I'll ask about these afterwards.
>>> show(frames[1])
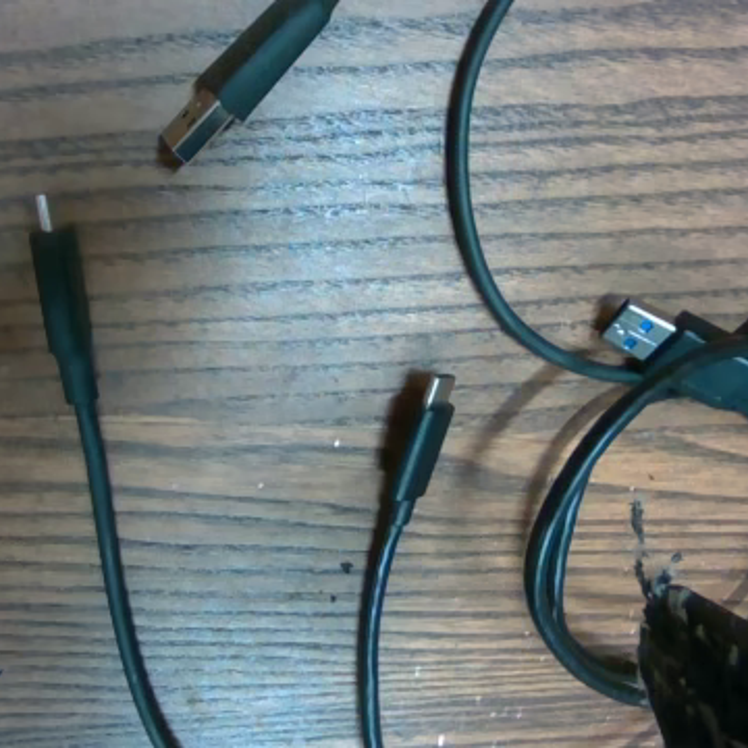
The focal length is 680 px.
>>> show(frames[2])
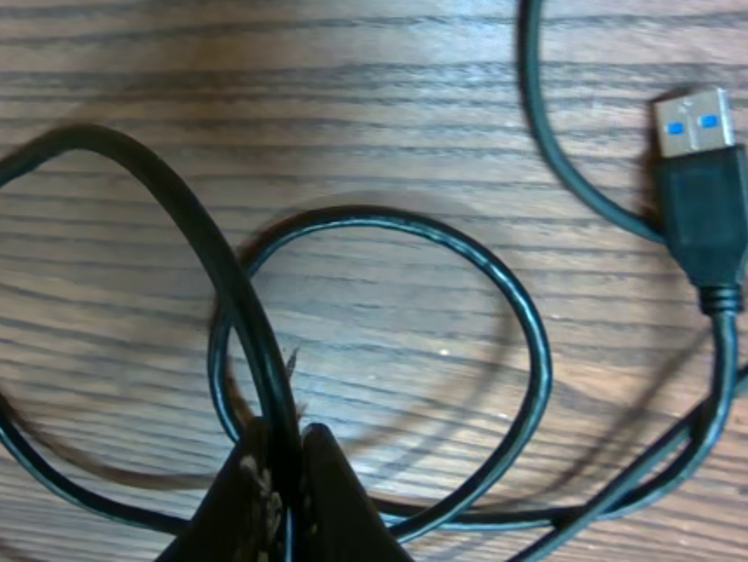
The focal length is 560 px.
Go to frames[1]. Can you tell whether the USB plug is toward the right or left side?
left
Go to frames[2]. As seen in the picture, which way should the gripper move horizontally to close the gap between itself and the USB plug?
right
